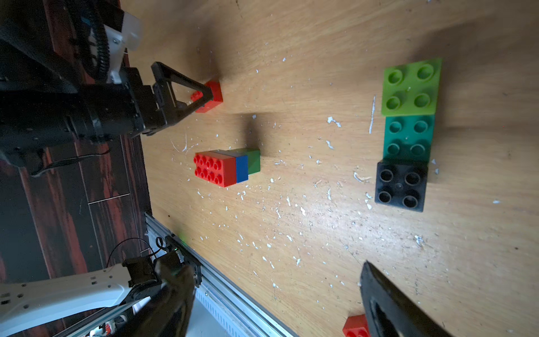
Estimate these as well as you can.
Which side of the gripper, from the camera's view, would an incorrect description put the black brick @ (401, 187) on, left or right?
left

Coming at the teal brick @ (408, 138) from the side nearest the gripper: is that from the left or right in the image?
left

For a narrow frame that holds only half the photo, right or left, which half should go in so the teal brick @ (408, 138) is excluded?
left

